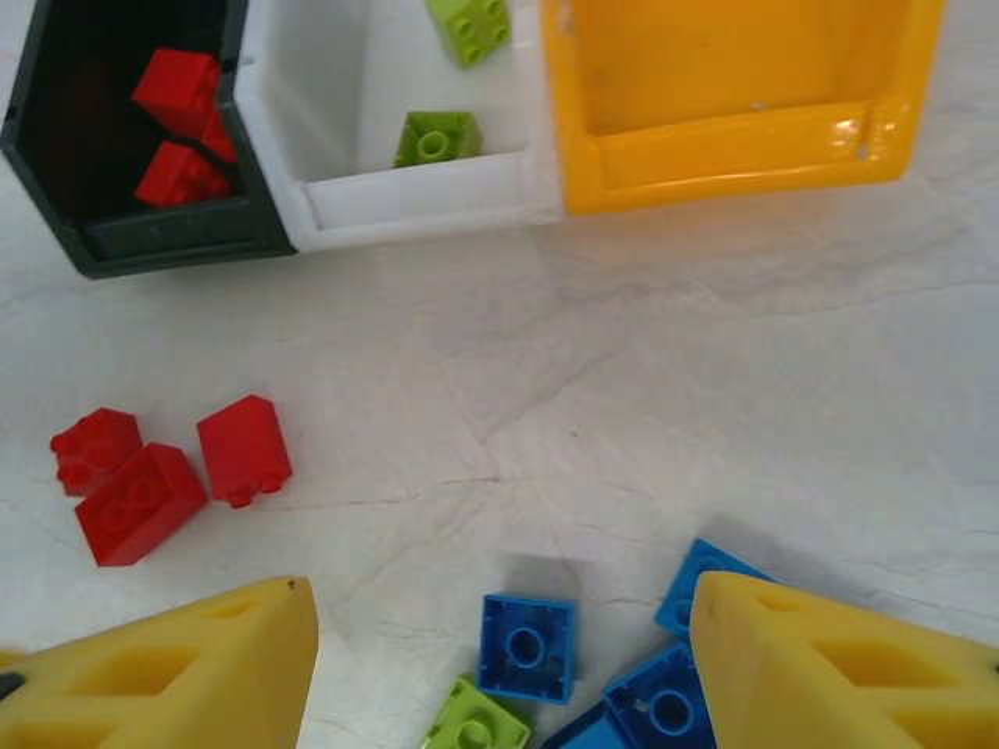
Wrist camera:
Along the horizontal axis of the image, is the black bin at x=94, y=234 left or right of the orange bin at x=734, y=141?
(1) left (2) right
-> (1) left
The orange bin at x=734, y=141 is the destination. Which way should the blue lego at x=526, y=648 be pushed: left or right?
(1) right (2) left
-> (1) right
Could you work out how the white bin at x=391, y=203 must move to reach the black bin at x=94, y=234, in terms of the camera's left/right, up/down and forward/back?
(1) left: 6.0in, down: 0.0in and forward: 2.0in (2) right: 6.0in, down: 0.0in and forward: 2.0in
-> (1) left: 6.0in, down: 0.0in and forward: 2.0in
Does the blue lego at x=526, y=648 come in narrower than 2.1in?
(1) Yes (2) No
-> (1) Yes
